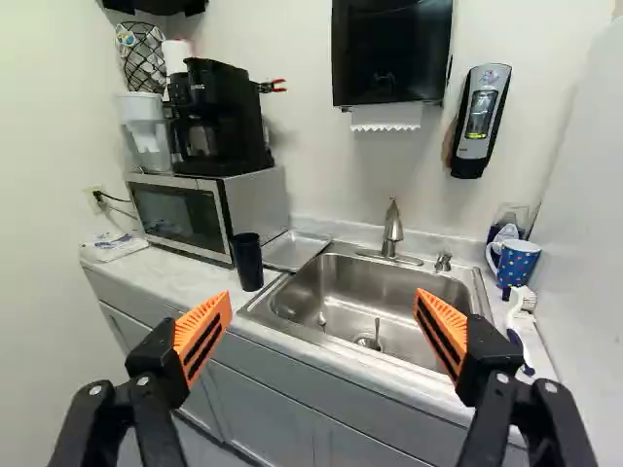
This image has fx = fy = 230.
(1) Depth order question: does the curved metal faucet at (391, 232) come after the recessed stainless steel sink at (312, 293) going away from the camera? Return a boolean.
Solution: False
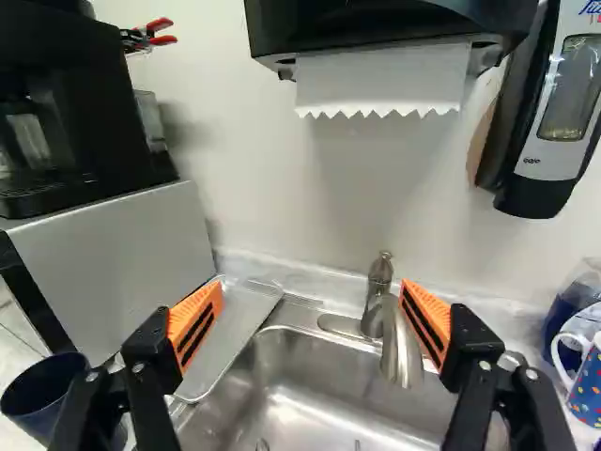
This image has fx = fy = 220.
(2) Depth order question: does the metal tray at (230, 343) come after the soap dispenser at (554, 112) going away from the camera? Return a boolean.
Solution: True
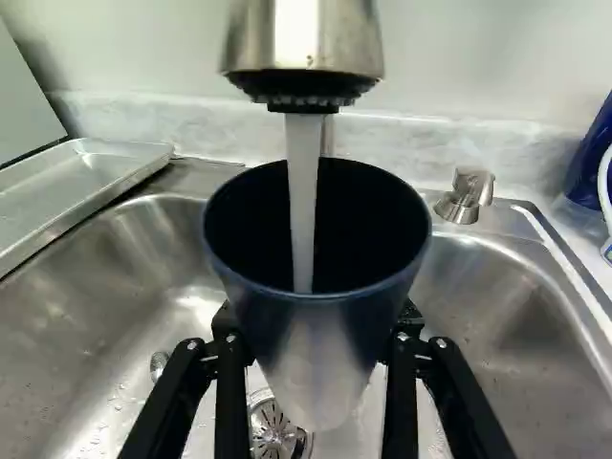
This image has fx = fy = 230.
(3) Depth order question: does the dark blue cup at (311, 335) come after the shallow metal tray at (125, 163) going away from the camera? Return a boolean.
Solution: False
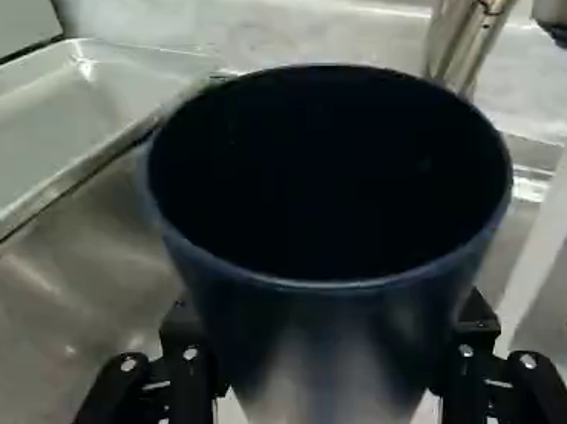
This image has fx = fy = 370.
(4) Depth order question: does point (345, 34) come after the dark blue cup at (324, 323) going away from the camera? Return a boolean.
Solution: True
